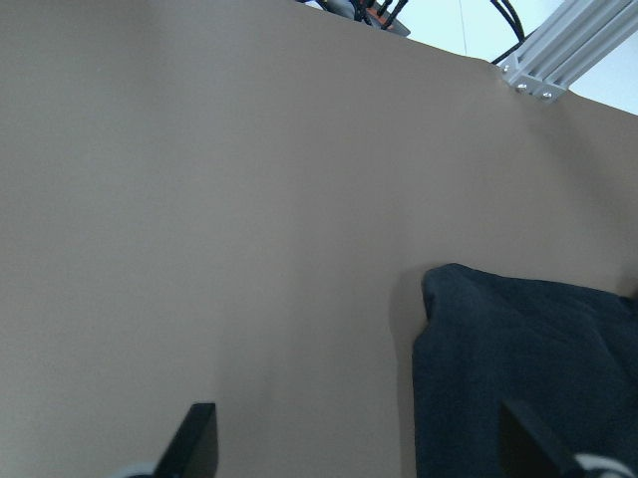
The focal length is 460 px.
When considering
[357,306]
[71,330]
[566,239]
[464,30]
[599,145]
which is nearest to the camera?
[71,330]

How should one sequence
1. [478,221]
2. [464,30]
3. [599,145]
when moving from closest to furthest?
1. [478,221]
2. [599,145]
3. [464,30]

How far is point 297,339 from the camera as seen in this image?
31.5 cm

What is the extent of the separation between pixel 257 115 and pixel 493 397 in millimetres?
282

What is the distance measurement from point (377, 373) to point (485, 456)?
92mm

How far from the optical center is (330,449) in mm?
297

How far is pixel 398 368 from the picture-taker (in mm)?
337

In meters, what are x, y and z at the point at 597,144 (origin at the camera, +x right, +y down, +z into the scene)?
(0.304, -0.104, 0.510)

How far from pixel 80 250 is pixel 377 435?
228 millimetres

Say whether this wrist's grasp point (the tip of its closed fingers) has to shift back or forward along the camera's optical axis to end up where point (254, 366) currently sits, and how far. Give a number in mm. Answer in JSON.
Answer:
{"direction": "forward", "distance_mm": 138}

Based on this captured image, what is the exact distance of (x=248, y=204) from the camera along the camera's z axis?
0.339 meters

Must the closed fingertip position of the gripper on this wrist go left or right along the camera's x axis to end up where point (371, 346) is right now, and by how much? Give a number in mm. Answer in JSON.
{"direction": "right", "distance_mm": 23}

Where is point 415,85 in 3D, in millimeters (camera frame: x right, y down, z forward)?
(88, -148, 444)

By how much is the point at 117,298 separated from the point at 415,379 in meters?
0.211

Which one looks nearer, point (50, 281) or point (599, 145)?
point (50, 281)

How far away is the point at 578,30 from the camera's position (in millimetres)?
423

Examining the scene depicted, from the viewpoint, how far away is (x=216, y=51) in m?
0.379

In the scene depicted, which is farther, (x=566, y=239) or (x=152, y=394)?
(x=566, y=239)

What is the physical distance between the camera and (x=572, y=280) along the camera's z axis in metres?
0.429

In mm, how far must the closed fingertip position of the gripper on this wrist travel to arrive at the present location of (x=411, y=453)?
188

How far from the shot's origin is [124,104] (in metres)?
0.333

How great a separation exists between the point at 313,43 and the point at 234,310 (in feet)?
0.840

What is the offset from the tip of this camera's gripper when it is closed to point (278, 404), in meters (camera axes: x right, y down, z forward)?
(-0.040, 0.048, 0.135)

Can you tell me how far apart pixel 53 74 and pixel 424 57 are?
0.330m

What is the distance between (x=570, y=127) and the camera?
504 mm

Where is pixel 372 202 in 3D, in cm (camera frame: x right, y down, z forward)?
(4.0, -2.9, 37.8)

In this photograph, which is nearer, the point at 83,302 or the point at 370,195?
the point at 83,302
